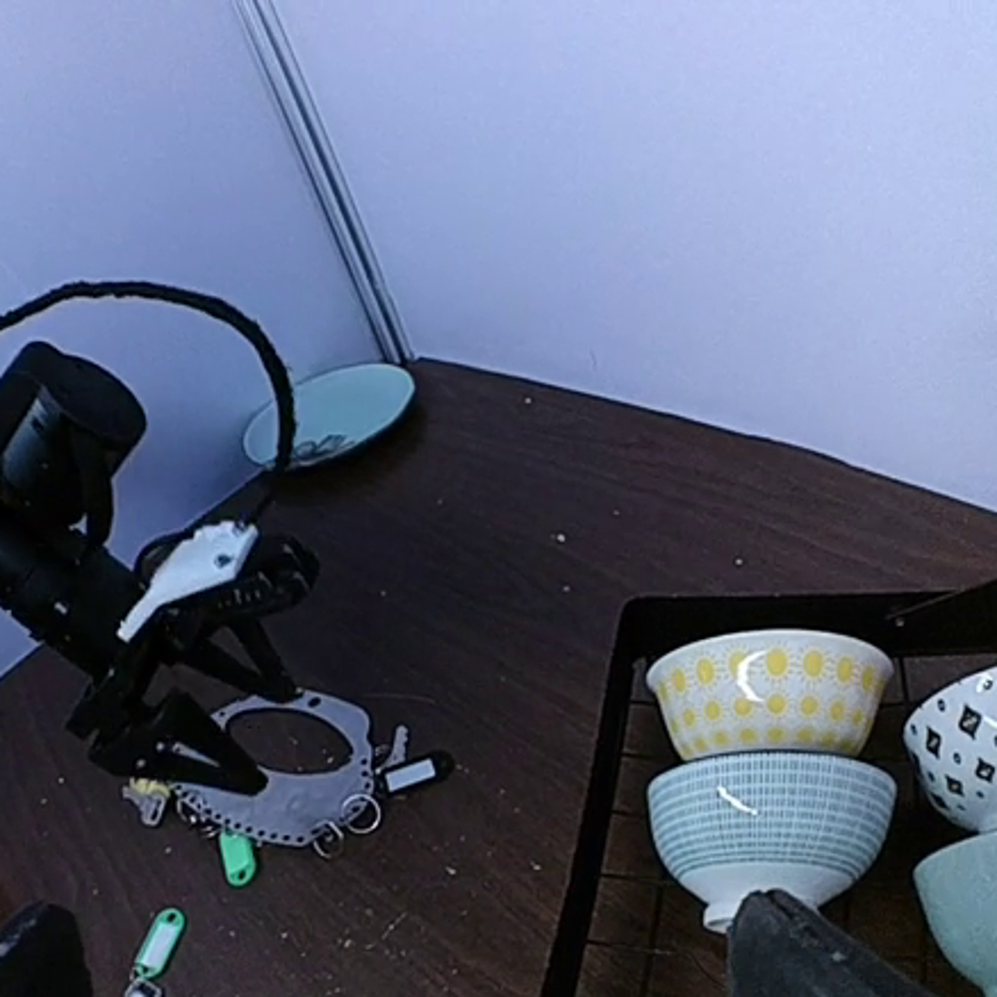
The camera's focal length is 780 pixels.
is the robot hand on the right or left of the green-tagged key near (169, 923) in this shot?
right

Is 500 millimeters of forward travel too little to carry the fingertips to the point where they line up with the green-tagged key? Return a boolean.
false

